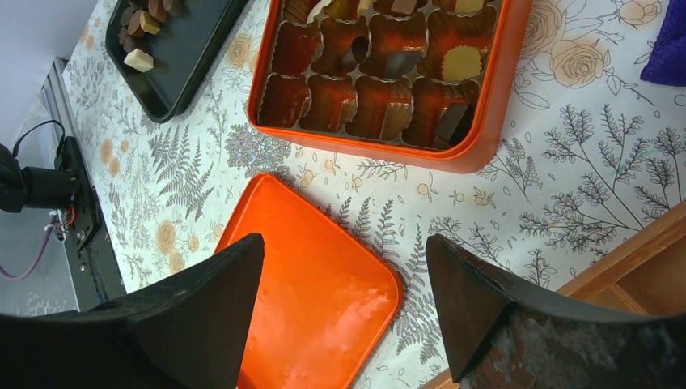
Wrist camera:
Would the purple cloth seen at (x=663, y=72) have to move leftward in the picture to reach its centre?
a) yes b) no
a
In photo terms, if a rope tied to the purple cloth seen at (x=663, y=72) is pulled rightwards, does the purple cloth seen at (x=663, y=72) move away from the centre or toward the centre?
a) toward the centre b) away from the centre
b
